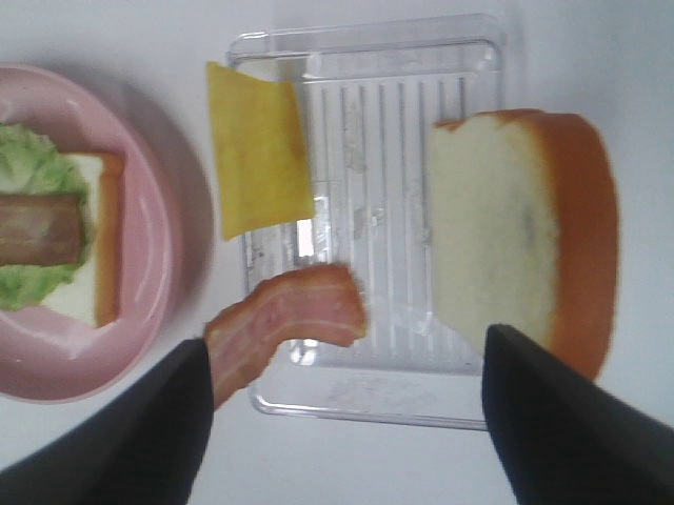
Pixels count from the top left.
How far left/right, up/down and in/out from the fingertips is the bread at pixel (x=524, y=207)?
The fingertips need to go 64 mm to the right, 17 mm up and 66 mm forward.
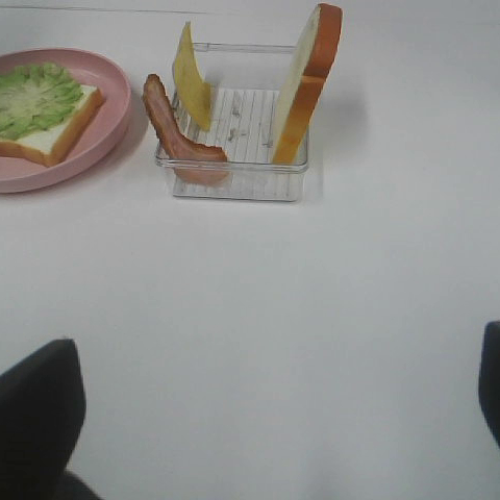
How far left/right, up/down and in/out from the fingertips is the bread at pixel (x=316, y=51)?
The fingertips need to go 41 mm to the right, 58 mm up and 337 mm forward.
